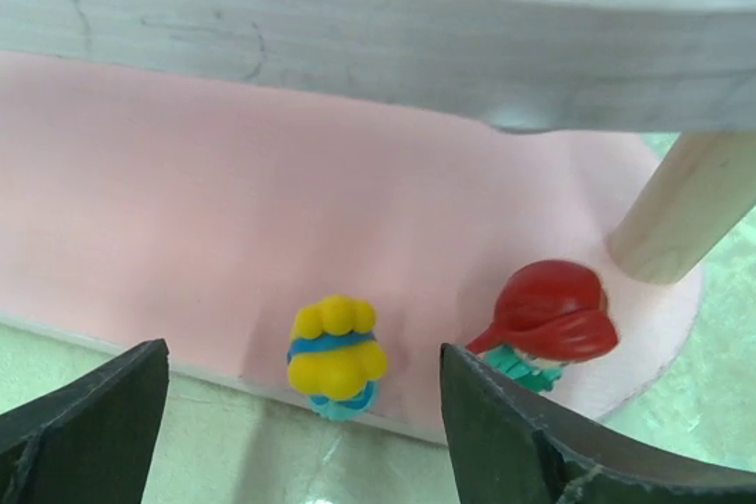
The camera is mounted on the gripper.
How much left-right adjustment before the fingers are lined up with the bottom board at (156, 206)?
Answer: 71 mm to the left
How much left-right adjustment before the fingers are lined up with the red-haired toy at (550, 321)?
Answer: 70 mm to the right
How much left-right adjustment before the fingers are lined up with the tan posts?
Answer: 121 mm to the right
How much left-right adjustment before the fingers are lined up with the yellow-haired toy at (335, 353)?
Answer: 9 mm to the right
